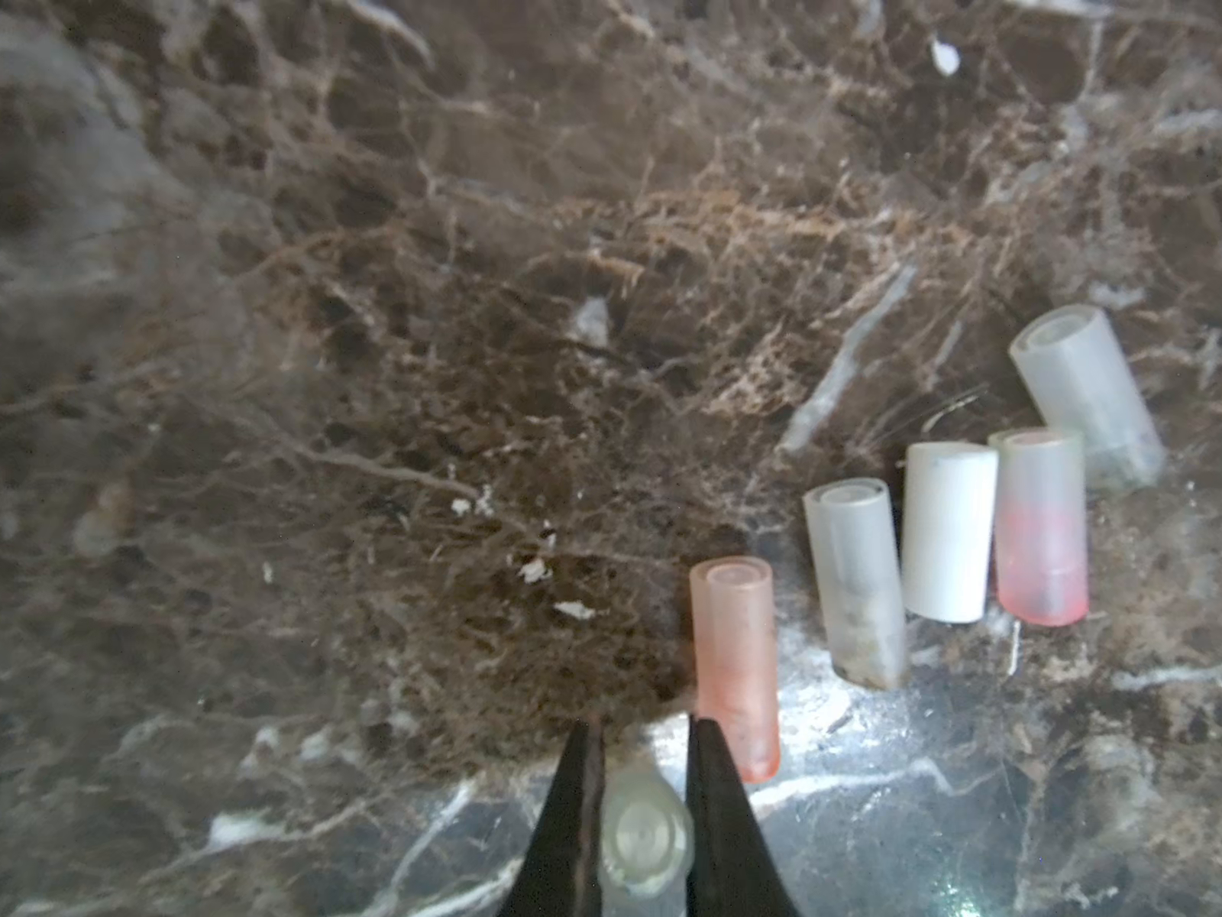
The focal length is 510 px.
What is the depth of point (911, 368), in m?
0.105
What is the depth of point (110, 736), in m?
0.085
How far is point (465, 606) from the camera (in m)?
0.094
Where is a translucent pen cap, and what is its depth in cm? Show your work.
Position in the image: (1069, 358)
Edge pixels: (1048, 312), (1128, 489)
Span in pixels = √((1128 - 1048)² + (489 - 312)²) = 194 px
Physical span ≈ 3.8 cm
Depth = focal length × physical span / span in pixels = 510 × 3.8 / 194 = 10.0 cm
